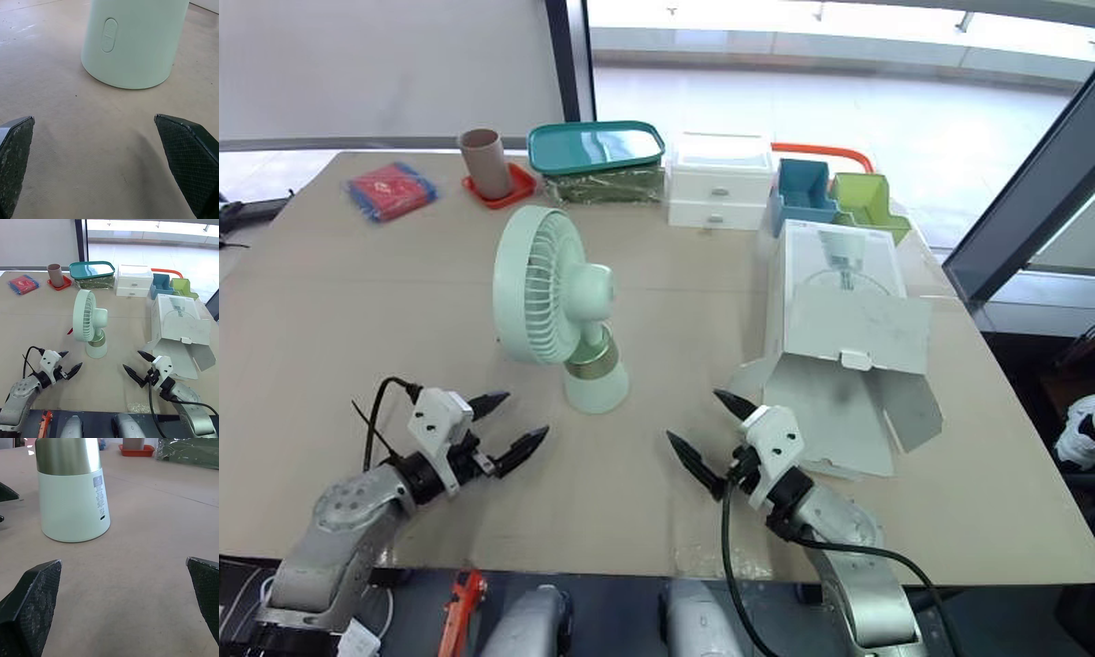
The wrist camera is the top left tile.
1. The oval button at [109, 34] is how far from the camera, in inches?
4.9 inches
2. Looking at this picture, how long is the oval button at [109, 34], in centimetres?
2.3 centimetres
